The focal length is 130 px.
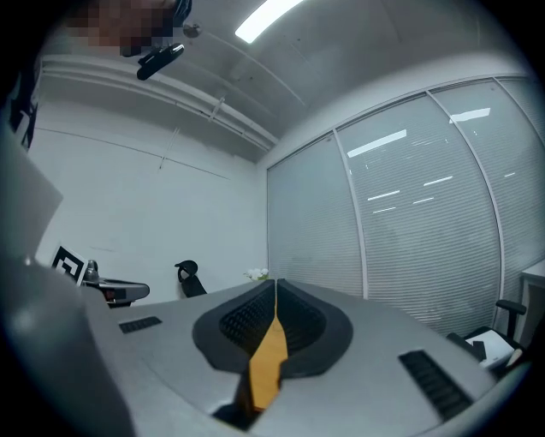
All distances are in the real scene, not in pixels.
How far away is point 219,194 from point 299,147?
1.175 metres

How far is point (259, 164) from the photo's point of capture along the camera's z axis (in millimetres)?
2073

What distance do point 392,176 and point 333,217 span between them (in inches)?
23.41

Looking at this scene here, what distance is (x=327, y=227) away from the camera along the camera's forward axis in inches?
43.90

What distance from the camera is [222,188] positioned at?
1.643 metres

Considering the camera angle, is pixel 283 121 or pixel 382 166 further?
pixel 283 121

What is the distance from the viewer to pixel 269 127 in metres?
2.068

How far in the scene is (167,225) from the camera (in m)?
1.115

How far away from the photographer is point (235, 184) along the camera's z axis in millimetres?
1791

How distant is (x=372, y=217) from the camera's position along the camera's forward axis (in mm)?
836

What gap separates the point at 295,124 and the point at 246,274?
1.972 metres

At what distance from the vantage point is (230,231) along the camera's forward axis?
5.233 feet

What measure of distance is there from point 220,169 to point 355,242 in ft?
5.909

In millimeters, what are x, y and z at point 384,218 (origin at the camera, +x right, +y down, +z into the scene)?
(821, -2, 770)

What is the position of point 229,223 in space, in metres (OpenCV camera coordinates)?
(-0.548, 0.061, 1.614)

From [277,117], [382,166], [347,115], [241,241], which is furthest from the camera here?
[277,117]

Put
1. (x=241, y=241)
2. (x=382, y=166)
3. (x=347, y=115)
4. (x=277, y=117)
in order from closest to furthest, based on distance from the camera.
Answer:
(x=382, y=166) → (x=347, y=115) → (x=241, y=241) → (x=277, y=117)

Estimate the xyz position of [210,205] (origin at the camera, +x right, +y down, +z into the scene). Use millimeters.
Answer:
(-749, -160, 1486)

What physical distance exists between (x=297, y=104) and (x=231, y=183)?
1.635 metres

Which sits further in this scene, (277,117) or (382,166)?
(277,117)

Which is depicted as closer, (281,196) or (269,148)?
(281,196)

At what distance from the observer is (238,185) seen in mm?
1817

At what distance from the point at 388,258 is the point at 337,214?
1.760 feet
